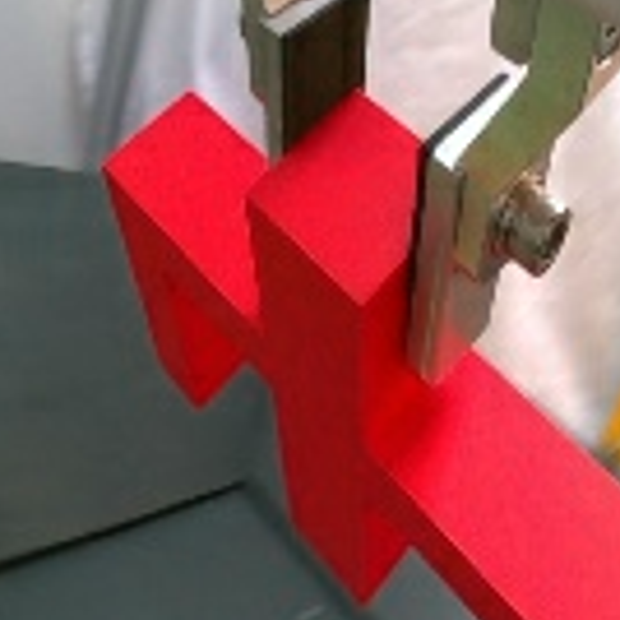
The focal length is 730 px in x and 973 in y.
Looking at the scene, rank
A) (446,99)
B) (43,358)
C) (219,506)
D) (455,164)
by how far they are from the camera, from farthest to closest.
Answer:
(446,99)
(219,506)
(43,358)
(455,164)

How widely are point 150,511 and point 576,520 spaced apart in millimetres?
471

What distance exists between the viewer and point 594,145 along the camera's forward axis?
24.88 inches

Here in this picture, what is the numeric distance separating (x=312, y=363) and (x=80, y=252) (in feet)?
1.437

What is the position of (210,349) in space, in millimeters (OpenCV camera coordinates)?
(-31, 9, 227)

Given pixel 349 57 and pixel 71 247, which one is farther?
pixel 71 247

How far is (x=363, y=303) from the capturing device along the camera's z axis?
0.122 m

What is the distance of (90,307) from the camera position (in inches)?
21.47

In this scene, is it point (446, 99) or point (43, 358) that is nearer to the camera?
point (43, 358)

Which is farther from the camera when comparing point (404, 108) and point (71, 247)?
point (404, 108)

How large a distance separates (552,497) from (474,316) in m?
0.032

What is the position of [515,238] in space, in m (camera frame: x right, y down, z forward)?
(0.032, -0.008, 0.113)

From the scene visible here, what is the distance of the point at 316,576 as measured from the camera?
0.599 meters

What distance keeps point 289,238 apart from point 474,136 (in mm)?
36

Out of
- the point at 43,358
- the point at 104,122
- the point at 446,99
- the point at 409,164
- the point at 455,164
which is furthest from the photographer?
the point at 104,122

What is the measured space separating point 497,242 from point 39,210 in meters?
0.468

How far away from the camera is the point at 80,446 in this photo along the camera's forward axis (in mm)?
523

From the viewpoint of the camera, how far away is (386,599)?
0.574m

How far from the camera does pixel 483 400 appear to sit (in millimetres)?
149

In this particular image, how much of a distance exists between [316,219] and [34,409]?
1.373 feet

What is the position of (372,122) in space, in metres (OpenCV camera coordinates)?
(0.012, -0.026, 0.141)

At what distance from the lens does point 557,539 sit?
13.5 centimetres

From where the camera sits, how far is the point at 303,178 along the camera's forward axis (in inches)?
5.36
